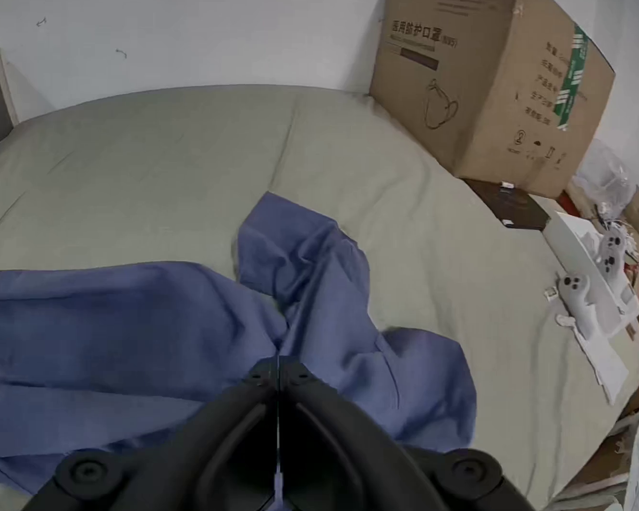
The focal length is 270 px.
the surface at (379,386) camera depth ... 20 cm
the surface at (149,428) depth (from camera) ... 15 cm
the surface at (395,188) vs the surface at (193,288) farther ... the surface at (395,188)
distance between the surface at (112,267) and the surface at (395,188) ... 45 cm
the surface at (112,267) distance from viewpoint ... 25 cm
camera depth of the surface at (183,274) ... 25 cm
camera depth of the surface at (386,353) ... 22 cm
